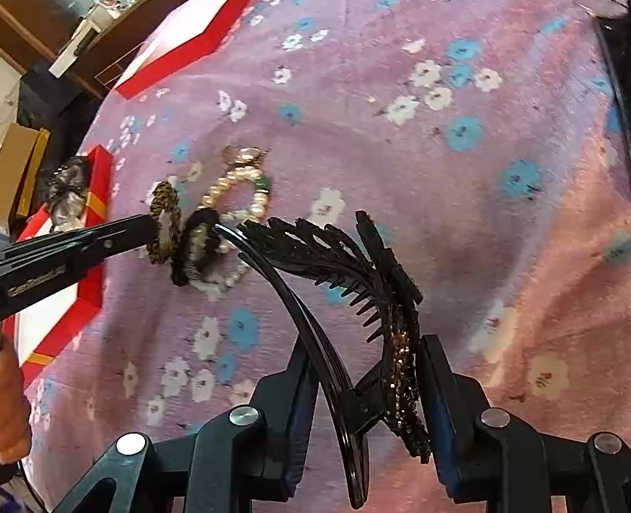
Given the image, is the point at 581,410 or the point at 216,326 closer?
the point at 581,410

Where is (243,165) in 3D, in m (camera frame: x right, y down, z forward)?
(-0.057, -0.070, 0.290)

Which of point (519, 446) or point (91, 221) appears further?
point (91, 221)

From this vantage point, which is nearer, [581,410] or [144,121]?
[581,410]

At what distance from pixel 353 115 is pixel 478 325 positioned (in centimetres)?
16.7

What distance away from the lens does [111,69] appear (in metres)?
1.065

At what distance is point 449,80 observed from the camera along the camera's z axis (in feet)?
0.726

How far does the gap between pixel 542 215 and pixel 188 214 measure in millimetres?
260

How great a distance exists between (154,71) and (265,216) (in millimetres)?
418

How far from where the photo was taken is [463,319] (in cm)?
15.8

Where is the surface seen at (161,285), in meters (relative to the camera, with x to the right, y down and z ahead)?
(-0.122, 0.023, 0.283)

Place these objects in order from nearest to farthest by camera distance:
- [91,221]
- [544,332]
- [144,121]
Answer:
[544,332] < [91,221] < [144,121]

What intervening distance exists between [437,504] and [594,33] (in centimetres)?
29.4

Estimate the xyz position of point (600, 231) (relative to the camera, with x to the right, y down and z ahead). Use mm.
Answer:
(120, -10, 128)

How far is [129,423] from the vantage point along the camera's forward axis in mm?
243

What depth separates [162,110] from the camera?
44.4 centimetres

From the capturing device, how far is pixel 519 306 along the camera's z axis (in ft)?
0.418

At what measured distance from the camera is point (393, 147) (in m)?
0.220

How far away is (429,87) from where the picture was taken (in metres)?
0.227

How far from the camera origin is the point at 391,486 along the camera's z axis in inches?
5.59

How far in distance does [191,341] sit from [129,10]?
1014mm

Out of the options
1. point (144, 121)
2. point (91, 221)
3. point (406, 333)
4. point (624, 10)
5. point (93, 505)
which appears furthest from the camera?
point (144, 121)

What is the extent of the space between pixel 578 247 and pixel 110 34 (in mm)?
1261
